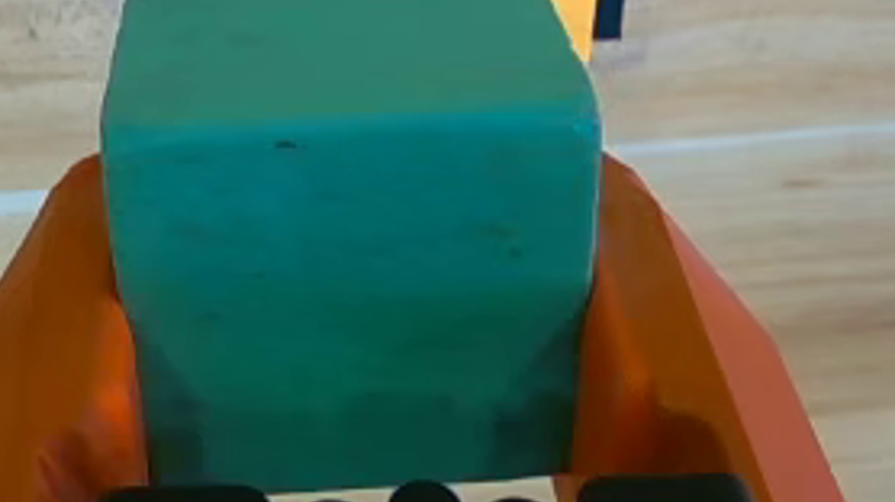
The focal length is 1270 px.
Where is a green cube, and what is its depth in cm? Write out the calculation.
Location: (352, 120)
Opposite edges: (111, 225), (596, 196)
Size in pixels = sqrt((596 - 111)^2 + (225 - 196)^2) = 486 px
Physical size ≈ 4.2 cm
Depth = focal length * physical size / size in pixels = 1270 * 4.2 / 486 = 11.0 cm
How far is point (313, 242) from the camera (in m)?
0.110
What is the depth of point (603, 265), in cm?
11.7
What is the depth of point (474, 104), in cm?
10.6
